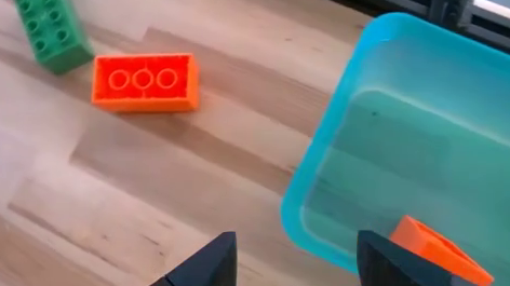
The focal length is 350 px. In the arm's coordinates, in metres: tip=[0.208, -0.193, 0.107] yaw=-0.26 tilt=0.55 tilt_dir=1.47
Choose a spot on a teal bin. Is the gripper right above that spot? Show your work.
Teal bin: pixel (349, 162)
Spot straight below the gripper: (301, 247)
Error right in the image: about 0.032 m
Error up in the image: about 0.056 m
Image right, in the arm's axes = (cos(yaw), sin(yaw)) = (cos(-0.26), sin(-0.26)) = (0.966, -0.257)
Image up, in the arm's axes = (-sin(yaw), cos(yaw)) = (0.257, 0.966)
Move = error right * image right + error up * image up = 0.032 * (0.966, -0.257) + 0.056 * (0.257, 0.966) = (0.045, 0.046) m
Target = tip + move = (0.208, -0.193) + (0.045, 0.046) = (0.253, -0.147) m
Length of the move = sqrt(0.045^2 + 0.046^2) = 0.064 m
Lined up (within 0.02 m)? 0.064 >= 0.02, so no
